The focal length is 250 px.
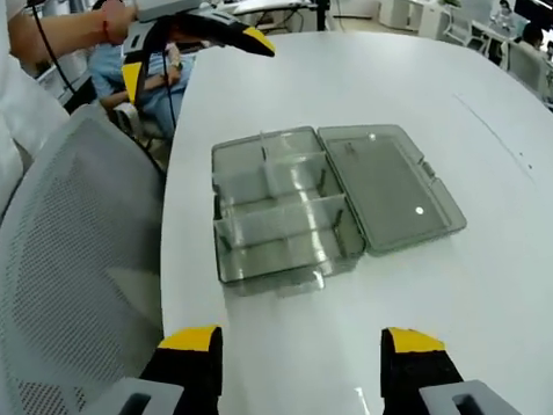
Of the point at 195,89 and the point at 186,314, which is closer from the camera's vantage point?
the point at 186,314

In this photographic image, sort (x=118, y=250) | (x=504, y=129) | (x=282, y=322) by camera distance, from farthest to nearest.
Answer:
1. (x=504, y=129)
2. (x=118, y=250)
3. (x=282, y=322)

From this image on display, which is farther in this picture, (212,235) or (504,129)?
(504,129)

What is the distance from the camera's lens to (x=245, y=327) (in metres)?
0.190

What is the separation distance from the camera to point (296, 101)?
379 millimetres

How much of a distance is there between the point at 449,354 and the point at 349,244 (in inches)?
5.57

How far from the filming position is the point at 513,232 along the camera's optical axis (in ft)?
0.655

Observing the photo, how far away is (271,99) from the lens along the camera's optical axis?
0.392 meters

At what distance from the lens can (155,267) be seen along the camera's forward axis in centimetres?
25.0

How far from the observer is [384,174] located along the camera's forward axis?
23.9 centimetres

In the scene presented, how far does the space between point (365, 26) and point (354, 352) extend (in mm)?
4786

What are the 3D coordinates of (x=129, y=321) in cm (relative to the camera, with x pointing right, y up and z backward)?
(-14.3, -10.4, -18.4)

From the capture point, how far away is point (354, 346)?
0.170m

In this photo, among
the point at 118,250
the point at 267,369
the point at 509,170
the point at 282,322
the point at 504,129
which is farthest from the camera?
the point at 504,129

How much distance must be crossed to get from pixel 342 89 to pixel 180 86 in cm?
91.3

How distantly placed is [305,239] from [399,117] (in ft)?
0.865

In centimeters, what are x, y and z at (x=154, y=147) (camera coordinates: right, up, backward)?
(-73.7, 36.2, -132.3)

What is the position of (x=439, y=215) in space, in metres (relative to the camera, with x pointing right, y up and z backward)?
(0.160, -0.006, -0.203)

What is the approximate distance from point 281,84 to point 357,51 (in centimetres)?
28.6

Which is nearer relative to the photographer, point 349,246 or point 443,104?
point 349,246

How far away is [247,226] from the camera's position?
208 mm

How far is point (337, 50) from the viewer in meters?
0.532

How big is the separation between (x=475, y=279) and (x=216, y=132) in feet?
1.262
